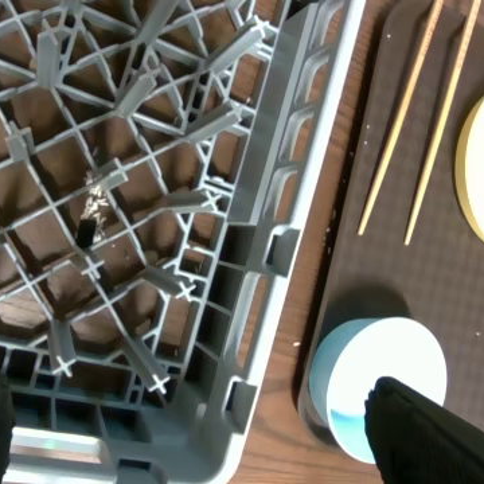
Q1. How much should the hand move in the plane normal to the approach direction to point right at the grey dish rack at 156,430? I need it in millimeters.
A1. 23 millimeters left, 169 millimeters down.

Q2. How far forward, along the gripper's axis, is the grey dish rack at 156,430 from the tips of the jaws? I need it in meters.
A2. 0.136 meters.

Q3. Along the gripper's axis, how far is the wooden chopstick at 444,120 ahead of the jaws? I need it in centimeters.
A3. 34.5 centimeters.

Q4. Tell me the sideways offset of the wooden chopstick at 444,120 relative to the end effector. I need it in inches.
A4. 9.3 inches right.

